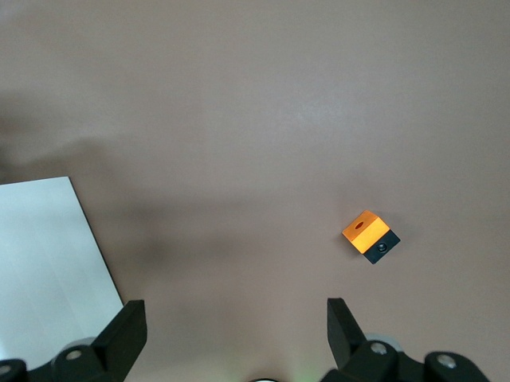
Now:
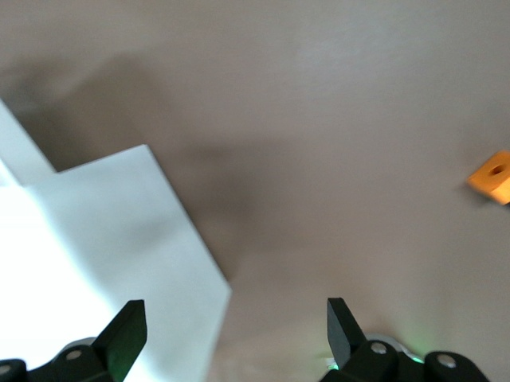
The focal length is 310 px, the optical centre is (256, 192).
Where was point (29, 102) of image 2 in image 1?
out of view
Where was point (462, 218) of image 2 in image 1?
[340, 266]
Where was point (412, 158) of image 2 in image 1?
[296, 210]
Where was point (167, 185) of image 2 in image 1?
[81, 214]
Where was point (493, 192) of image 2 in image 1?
[353, 242]
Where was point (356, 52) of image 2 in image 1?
[250, 118]
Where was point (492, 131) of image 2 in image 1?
[359, 193]
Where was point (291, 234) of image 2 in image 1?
[191, 269]
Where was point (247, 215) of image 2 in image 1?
[152, 248]
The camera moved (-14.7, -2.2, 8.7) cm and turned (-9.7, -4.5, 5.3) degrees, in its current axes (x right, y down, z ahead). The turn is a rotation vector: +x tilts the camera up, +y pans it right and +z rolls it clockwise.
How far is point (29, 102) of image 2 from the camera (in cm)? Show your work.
Match in image 1: out of view, so can't triangulate
Depth ≈ 57.7 cm
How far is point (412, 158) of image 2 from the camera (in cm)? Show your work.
Match in image 1: (296, 210)
Lens distortion: small
Corrected for the turn = (296, 210) rotated by (9.7, 4.5, -5.3) degrees = (320, 152)
Shift in x = 320 − 412 = -92 px
Pixels from centre = 320 − 256 = 64 px
Depth = (focal length × move right − pixels from centre × move ahead) / shift = (310 × (-14.7) − 64 × 8.7) / (-92) = (-4557 − 556.8) / (-92) = -5113.8 / (-92) = 55.6 cm
